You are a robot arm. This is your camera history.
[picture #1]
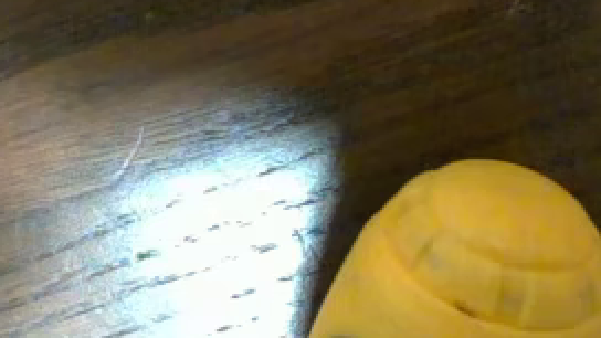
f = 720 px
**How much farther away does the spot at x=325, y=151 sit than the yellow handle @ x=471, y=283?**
Approx. 21 millimetres.

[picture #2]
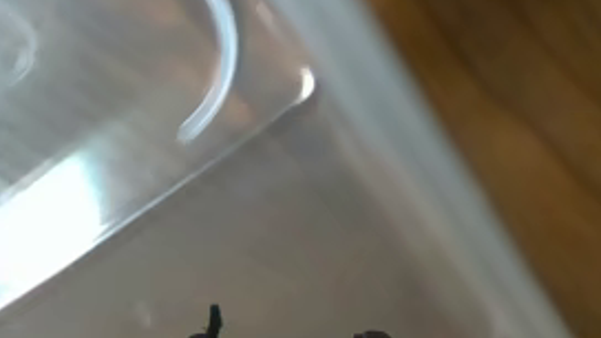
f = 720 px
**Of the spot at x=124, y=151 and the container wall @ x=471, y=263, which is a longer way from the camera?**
The container wall @ x=471, y=263.

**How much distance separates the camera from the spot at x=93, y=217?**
Approx. 175 millimetres.

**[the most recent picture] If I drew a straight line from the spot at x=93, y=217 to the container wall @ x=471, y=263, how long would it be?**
Approx. 105 millimetres.

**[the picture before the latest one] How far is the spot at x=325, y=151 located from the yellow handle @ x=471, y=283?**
Approx. 27 millimetres.

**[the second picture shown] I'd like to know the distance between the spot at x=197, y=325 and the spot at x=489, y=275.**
Approx. 84 millimetres.

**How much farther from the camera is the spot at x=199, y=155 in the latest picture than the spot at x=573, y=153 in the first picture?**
88 millimetres.

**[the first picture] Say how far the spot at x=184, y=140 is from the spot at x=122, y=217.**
Approx. 14 millimetres.

